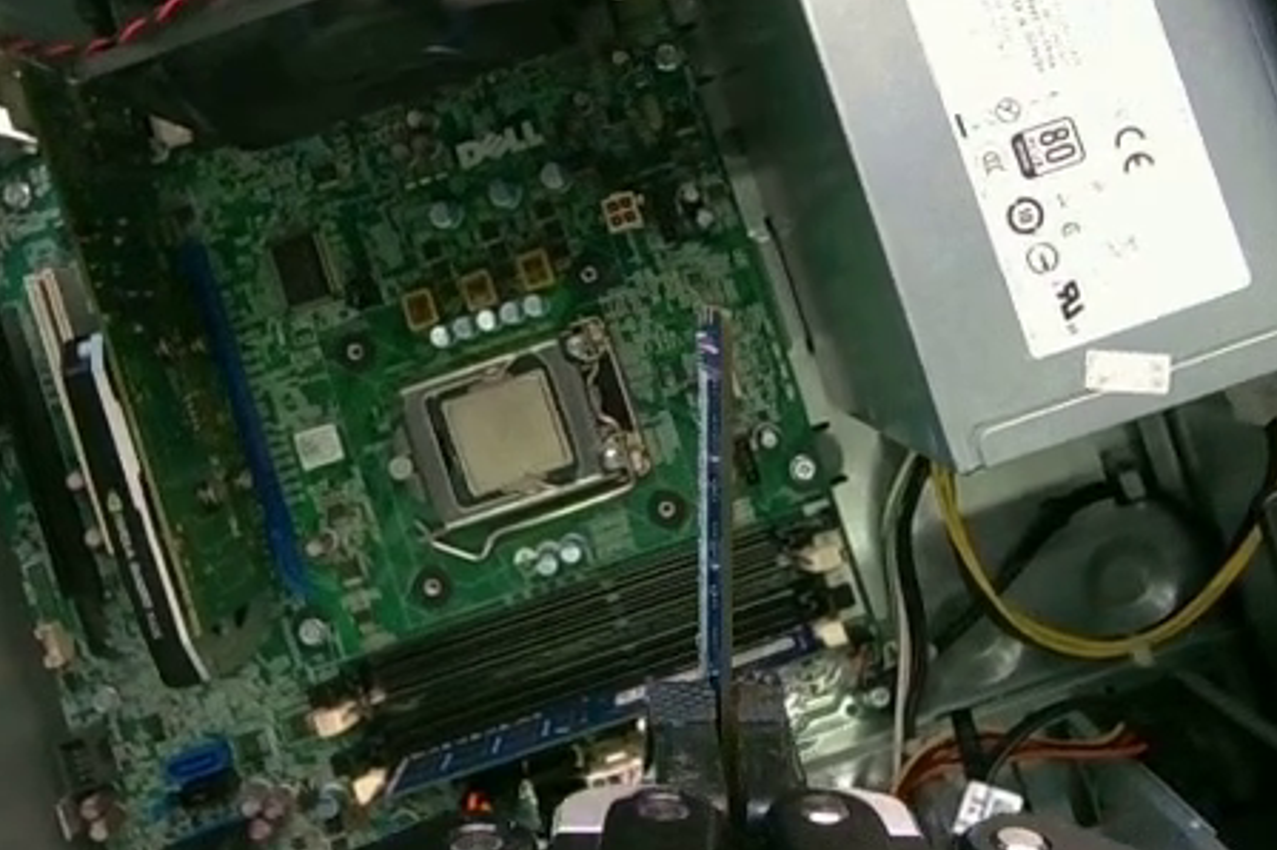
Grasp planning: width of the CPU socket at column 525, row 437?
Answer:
about 67 millimeters
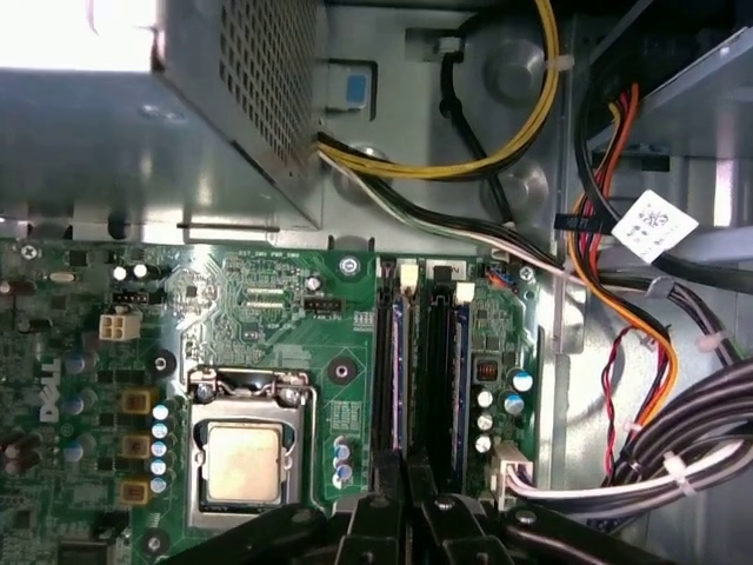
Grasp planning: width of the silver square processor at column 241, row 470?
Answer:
about 31 millimeters
